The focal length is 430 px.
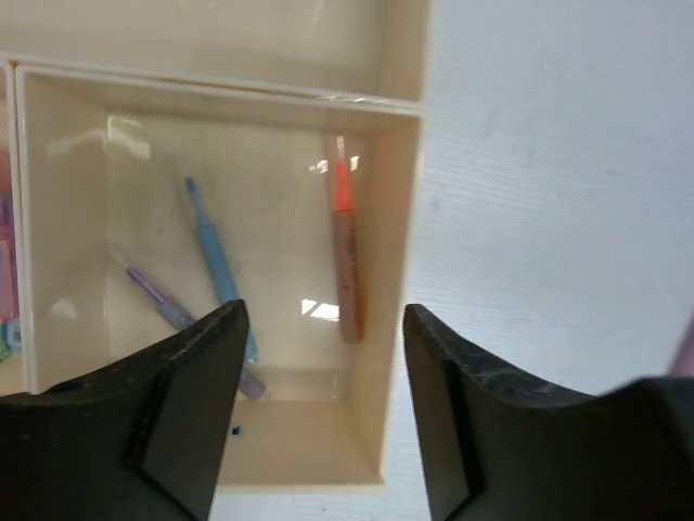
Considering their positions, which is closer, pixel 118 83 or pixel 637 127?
pixel 118 83

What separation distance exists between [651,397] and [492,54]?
24.4 centimetres

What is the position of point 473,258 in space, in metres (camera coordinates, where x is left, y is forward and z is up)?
(-0.081, 0.257, 0.003)

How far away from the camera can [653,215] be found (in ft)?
0.88

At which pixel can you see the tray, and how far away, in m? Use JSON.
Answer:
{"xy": [396, 271], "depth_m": 0.184}

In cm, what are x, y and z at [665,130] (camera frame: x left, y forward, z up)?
(-19.9, 25.7, 8.2)

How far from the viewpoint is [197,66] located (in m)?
0.22

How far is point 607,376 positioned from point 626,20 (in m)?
0.22

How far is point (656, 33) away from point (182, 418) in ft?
1.03

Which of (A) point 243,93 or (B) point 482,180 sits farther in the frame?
(B) point 482,180

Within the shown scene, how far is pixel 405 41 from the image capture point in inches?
7.58

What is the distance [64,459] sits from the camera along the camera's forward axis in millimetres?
56

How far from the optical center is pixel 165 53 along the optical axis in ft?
0.70

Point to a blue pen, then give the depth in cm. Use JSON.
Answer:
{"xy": [217, 261], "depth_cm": 22.9}

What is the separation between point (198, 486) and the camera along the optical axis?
4.10 inches

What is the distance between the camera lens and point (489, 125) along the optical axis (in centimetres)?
24.3

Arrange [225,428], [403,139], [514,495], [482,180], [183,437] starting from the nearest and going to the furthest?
[514,495] < [183,437] < [225,428] < [403,139] < [482,180]

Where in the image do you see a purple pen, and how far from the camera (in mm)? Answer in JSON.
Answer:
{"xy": [163, 299], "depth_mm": 230}

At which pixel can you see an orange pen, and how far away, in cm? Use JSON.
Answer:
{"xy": [345, 261], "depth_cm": 23.6}

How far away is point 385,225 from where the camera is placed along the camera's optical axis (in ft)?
0.66
